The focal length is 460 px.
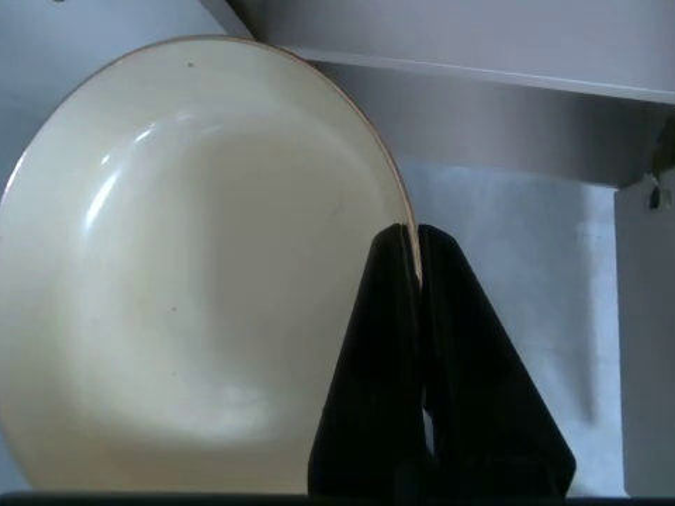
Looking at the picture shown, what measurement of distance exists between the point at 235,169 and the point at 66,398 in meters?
0.098

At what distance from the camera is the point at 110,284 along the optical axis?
0.589ft

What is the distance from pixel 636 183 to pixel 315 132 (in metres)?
0.492

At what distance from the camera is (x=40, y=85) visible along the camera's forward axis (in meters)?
0.506

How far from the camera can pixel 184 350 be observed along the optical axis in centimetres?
17.4

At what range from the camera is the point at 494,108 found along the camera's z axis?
59.7 cm

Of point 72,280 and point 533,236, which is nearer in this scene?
point 72,280

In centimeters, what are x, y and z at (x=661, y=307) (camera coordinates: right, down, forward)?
(33.8, 5.7, 45.0)

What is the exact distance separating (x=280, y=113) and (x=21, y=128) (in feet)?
2.272

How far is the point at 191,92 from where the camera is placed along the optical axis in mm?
162

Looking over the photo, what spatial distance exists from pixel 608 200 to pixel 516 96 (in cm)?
24.5

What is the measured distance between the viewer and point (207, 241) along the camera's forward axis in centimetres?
17.4

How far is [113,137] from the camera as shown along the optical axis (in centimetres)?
17.3

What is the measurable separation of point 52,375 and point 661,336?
525 mm

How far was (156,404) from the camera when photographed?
17.0 cm

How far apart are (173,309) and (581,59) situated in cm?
32.2

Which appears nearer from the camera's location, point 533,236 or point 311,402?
point 311,402

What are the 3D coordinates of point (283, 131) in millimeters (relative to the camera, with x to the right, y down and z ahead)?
(-18, -42, 159)

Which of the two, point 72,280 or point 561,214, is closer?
point 72,280

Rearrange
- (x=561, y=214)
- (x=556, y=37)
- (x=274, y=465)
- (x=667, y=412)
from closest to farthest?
1. (x=274, y=465)
2. (x=556, y=37)
3. (x=667, y=412)
4. (x=561, y=214)

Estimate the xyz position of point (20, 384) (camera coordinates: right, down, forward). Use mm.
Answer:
(-104, 44, 162)

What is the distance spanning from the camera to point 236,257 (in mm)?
170

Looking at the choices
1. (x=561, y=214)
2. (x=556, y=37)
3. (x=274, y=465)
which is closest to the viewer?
(x=274, y=465)
